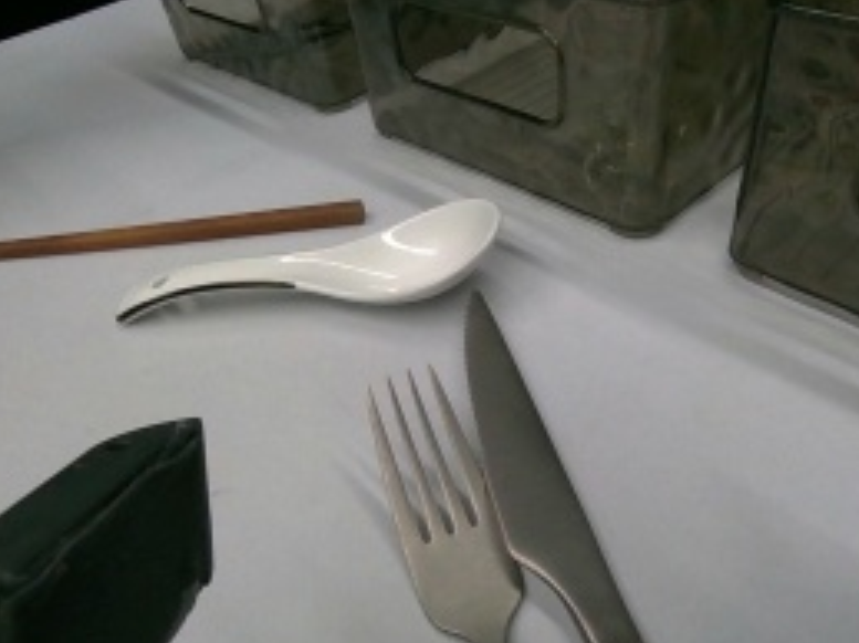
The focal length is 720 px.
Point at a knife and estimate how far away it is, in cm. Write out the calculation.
Position in the image: (552, 538)
Edge pixels: (531, 568), (594, 539)
Span in the image = √((594 - 531)² + (568 - 539)²) = 69 px
Actual span ≈ 1.6 cm
Distance = focal length × actual span / span in the image = 720 × 1.6 / 69 = 16.7 cm
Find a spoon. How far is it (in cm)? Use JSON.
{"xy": [399, 266], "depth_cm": 22.6}
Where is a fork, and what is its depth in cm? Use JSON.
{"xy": [469, 581], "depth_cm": 15.9}
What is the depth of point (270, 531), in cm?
17.7
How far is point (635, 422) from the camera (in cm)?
18.6
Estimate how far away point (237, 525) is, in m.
0.180
